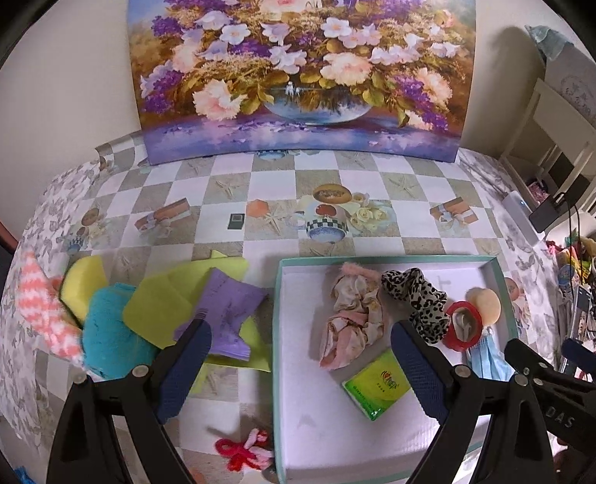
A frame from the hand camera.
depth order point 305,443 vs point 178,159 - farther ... point 178,159
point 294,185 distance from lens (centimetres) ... 33.2
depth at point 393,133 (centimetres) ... 35.6
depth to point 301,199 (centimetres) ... 31.8
